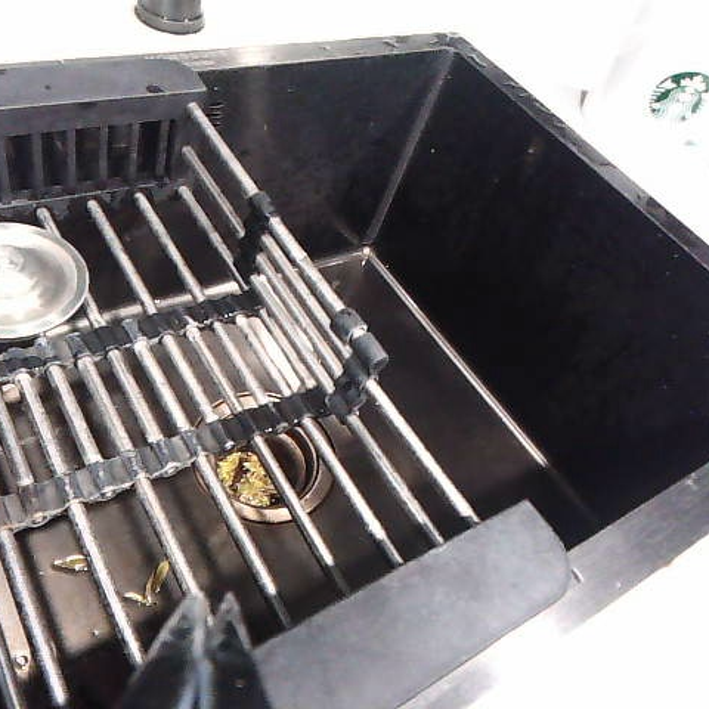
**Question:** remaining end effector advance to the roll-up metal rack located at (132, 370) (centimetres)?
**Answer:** 25.4

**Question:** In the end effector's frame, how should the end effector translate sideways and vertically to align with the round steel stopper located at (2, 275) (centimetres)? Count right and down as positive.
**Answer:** (-14.0, 5.6)

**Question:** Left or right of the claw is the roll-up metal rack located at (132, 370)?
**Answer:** left

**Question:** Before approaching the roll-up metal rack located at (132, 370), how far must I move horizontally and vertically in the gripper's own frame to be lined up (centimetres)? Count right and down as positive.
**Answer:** (-7.3, 10.7)

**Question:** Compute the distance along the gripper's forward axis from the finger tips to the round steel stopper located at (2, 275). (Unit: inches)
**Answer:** 10.5

